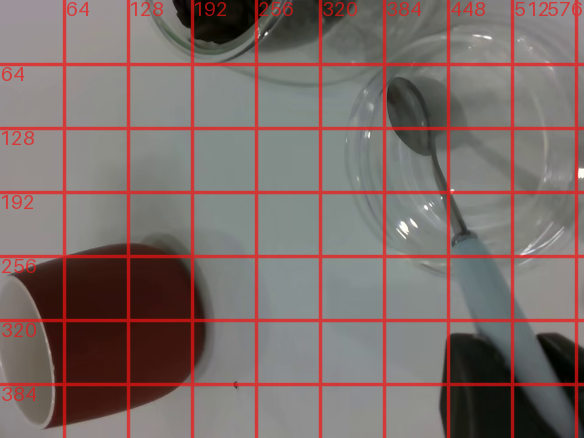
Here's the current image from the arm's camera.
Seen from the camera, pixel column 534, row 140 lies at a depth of nineteen centimetres.
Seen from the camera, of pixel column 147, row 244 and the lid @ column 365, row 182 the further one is pixel column 147, row 244.
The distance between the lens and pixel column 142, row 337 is twenty-nine centimetres.
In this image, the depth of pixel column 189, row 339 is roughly thirty-one centimetres.
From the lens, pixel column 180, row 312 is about thirty-one centimetres away.
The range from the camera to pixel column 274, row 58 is twenty-six centimetres.
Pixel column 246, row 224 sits twenty-nine centimetres from the camera.
